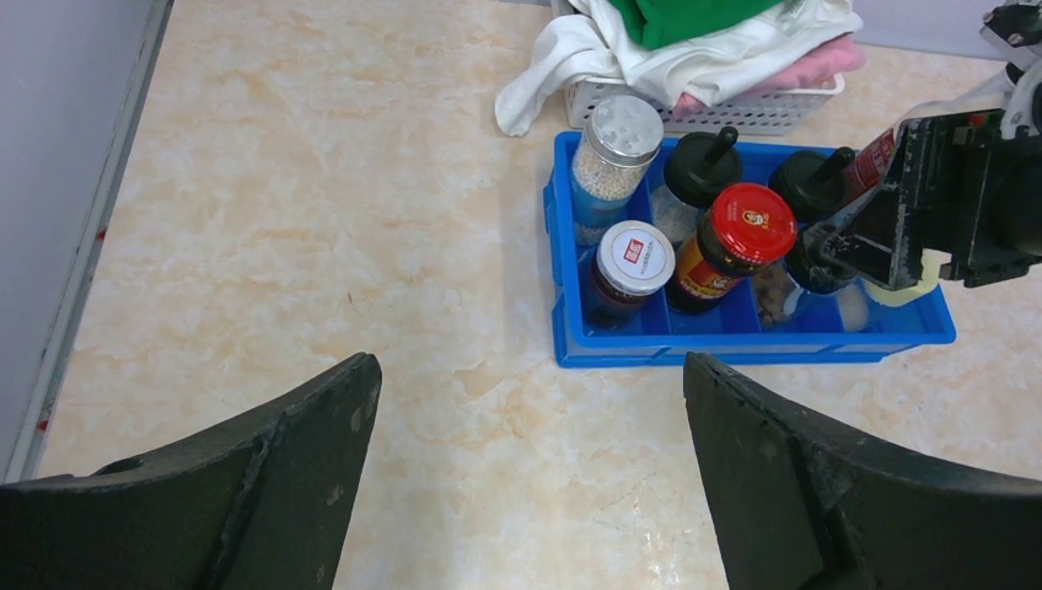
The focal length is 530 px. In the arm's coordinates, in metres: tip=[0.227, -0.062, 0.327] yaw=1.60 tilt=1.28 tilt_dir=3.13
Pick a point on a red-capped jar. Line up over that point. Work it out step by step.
Red-capped jar: pixel (744, 239)
Where the gripper would land: (468, 468)
Offset right in the picture: about 0.186 m
Offset up in the picture: about 0.152 m
Picture right, in the arm's axes = (cos(yaw), sin(yaw)) = (cos(1.60), sin(1.60)) = (-0.029, 1.000)
Picture up, in the arm's axes = (-sin(yaw), cos(yaw)) = (-1.000, -0.029)
Move = offset right * picture right + offset up * picture up = 0.186 * (-0.029, 1.000) + 0.152 * (-1.000, -0.029) = (-0.157, 0.182) m
Goal = tip + move = (0.227, -0.062) + (-0.157, 0.182) = (0.070, 0.120) m
Distance to move = sqrt((-0.157)^2 + 0.182^2) = 0.240 m
Lined up to begin with (within 0.02 m)? 0.240 >= 0.02, so no
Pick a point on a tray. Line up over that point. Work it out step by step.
Tray: pixel (664, 334)
Where the gripper would land: (468, 468)
Offset right in the picture: about 0.159 m
Offset up in the picture: about 0.108 m
Picture right, in the arm's axes = (cos(yaw), sin(yaw)) = (cos(1.60), sin(1.60)) = (-0.029, 1.000)
Picture up, in the arm's axes = (-sin(yaw), cos(yaw)) = (-1.000, -0.029)
Move = offset right * picture right + offset up * picture up = 0.159 * (-0.029, 1.000) + 0.108 * (-1.000, -0.029) = (-0.113, 0.156) m
Goal = tip + move = (0.227, -0.062) + (-0.113, 0.156) = (0.114, 0.094) m
Distance to move = sqrt((-0.113)^2 + 0.156^2) = 0.193 m
Lined up to begin with (within 0.02 m)? 0.193 >= 0.02, so no
